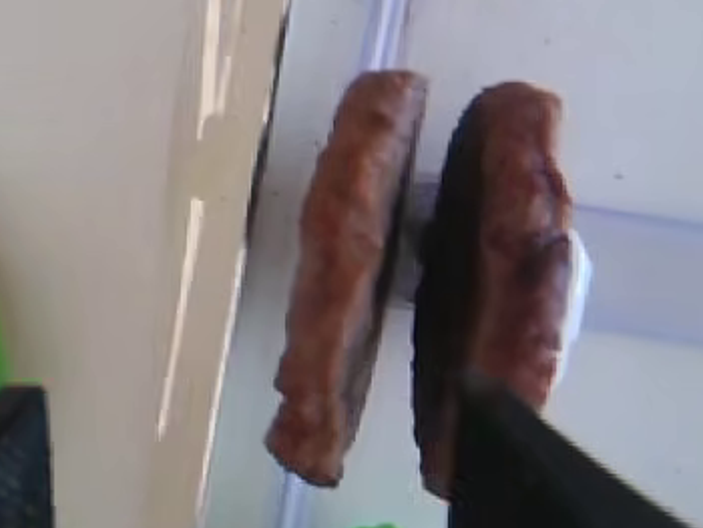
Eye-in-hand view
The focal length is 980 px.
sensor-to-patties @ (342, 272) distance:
177 mm
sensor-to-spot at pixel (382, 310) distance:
210 mm
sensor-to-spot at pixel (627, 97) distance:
264 mm
